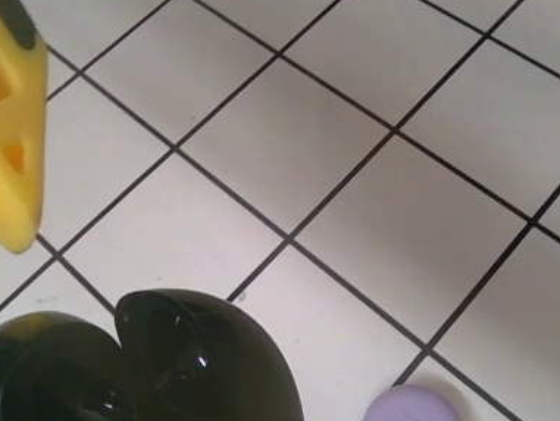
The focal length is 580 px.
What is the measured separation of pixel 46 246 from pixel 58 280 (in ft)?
0.08

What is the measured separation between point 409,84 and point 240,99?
0.11 m

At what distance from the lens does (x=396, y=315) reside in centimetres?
31.8

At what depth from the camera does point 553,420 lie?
11.29 inches

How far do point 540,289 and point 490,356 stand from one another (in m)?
0.05

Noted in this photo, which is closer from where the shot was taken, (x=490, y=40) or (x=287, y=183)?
(x=287, y=183)

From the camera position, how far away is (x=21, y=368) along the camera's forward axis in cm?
7.5

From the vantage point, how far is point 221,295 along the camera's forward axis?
33.0 centimetres

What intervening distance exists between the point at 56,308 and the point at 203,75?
0.18 meters

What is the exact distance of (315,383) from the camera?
0.994 ft

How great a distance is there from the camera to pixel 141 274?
33.9 centimetres

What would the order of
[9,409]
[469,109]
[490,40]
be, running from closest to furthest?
1. [9,409]
2. [469,109]
3. [490,40]

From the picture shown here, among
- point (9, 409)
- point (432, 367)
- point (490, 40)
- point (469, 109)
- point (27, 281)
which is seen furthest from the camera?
point (490, 40)

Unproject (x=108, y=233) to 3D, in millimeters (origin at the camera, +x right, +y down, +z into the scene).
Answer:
(-106, 14, 353)

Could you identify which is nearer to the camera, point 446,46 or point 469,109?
point 469,109

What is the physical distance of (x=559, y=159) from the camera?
1.172 feet

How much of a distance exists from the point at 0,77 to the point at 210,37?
0.33 meters

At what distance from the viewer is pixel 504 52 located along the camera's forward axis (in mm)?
398

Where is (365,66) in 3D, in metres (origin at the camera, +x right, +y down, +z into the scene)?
(0.057, -0.095, 0.400)

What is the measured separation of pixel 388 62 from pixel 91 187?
0.21 meters

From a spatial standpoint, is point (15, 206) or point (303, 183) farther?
point (303, 183)

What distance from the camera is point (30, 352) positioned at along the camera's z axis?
7.6 cm

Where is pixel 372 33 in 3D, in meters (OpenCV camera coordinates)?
(0.064, -0.122, 0.414)
